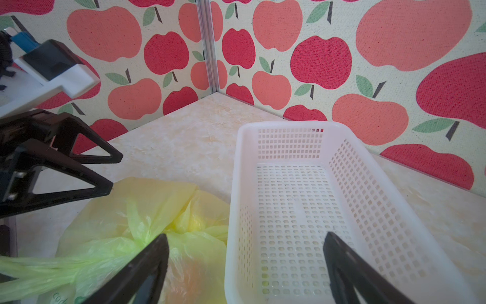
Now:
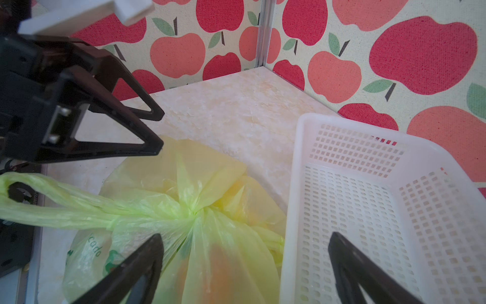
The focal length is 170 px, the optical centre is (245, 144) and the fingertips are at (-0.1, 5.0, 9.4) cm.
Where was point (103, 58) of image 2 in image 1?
[60, 122]
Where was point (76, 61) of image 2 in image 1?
[33, 132]
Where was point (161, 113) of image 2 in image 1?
[119, 156]
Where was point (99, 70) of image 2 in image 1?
[58, 131]
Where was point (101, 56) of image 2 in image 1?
[57, 121]
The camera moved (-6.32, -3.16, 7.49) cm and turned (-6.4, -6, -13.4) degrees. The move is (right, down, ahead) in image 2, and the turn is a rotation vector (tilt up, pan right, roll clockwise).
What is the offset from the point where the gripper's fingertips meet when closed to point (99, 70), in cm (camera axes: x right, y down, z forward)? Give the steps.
Same point in image 1: (58, 131)
Lens distortion: small
Without the rotation = (58, 131) rotated by (6.4, 6, 13.4) degrees = (98, 76)
Parallax in y = 76 - 70 = 6 px, too small to triangulate
Depth ≈ 17.9 cm
Right of the camera ≈ -15.4 cm
Down from the camera ≈ -7.3 cm
From the fingertips = (right, down, depth) - fingertips = (-15.4, -7.3, 17.9) - (-0.1, 5.0, 9.4) = (-15.3, -12.3, 8.5) cm
Between the fingers? no
